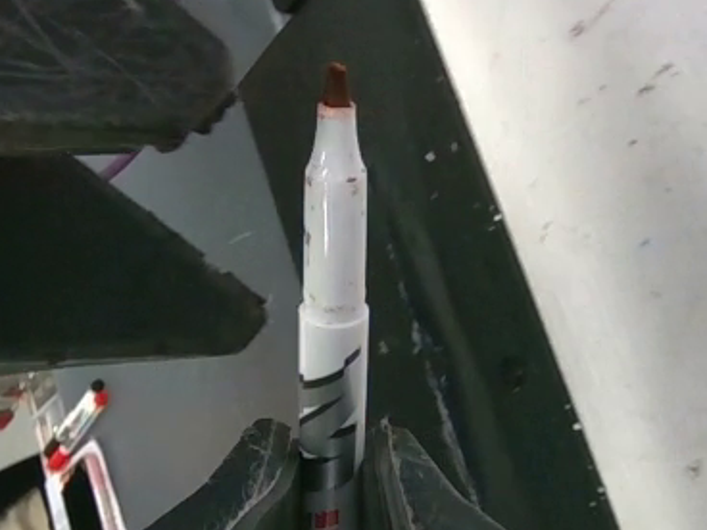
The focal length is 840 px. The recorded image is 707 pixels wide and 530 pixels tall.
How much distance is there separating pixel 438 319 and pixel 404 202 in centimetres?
5.5

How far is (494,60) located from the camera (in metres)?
0.33

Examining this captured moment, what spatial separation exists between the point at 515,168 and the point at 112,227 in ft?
0.61

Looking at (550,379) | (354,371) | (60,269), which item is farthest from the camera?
(550,379)

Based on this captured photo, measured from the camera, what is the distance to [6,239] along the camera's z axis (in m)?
0.18

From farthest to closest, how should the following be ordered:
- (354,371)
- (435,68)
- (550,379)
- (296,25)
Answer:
(296,25)
(435,68)
(550,379)
(354,371)

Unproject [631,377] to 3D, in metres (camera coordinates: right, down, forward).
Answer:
(0.097, 0.040, 0.291)

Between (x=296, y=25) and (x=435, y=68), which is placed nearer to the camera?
(x=435, y=68)

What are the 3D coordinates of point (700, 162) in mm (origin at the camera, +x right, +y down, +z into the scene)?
(111, -32, 270)

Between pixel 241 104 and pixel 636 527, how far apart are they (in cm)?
30.2

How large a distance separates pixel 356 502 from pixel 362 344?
2.6cm

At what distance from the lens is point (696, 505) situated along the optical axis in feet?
0.90

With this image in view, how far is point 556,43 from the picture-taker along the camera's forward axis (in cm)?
31.1

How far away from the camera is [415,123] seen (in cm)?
36.7

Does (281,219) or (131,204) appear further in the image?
(281,219)

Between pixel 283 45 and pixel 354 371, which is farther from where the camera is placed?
pixel 283 45

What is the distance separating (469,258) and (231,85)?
0.26m

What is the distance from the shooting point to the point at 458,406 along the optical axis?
352 millimetres

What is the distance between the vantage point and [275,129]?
0.45 metres

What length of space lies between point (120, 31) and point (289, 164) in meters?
0.35

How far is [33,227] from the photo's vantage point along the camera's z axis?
0.19 meters

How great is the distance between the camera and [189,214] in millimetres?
522

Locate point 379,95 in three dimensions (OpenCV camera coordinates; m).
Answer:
(0.012, -0.076, 0.384)
